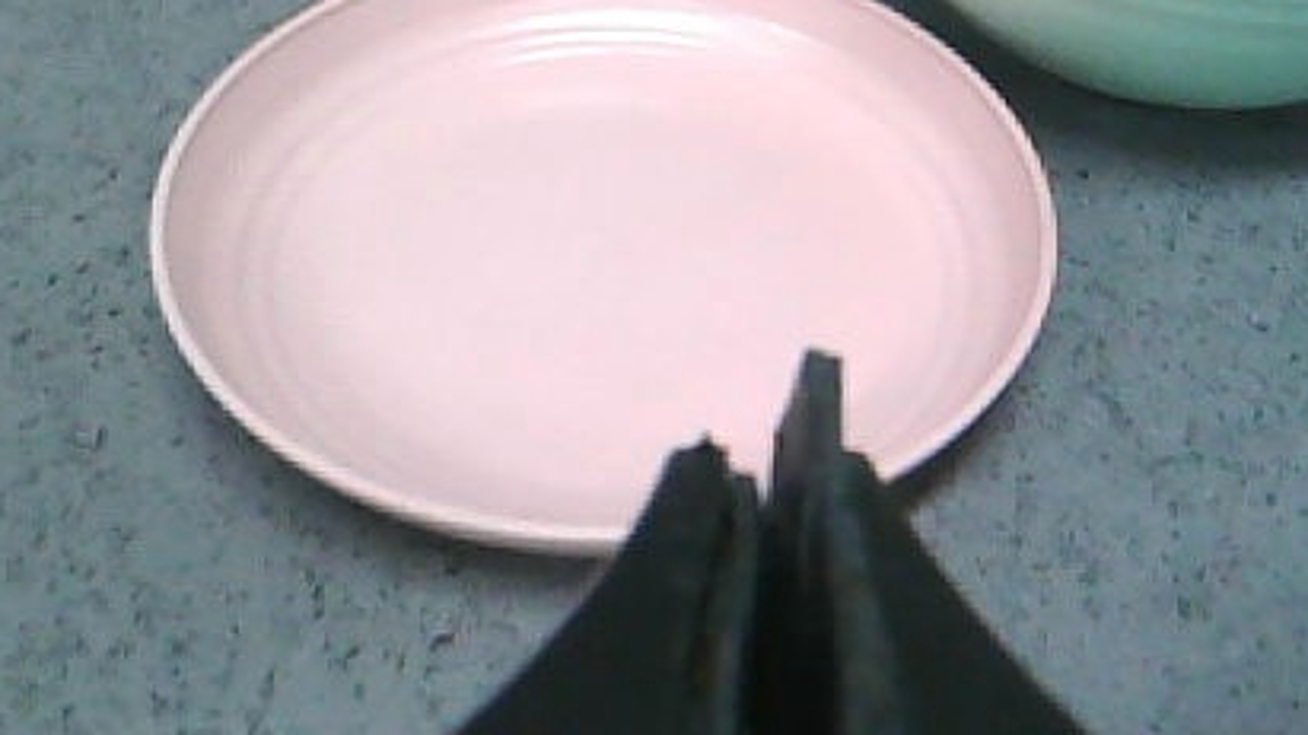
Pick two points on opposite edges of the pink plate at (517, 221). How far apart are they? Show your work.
Actual span ~ 19.1 cm
Edge pixels: (180, 343), (1015, 127)
Apparent span = sqrt((1015 - 180)**2 + (343 - 127)**2) = 862 px
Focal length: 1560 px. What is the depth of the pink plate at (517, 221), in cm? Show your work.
Distance = focal length * actual span / apparent span = 1560 * 19.1 / 862 = 34.6 cm
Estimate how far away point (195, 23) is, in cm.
42.2
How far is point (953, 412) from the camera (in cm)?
30.7
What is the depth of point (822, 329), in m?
0.349
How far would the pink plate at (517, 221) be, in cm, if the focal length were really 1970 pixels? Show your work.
Distance = focal length * actual span / apparent span = 1970 * 19.1 / 862 = 43.7 cm
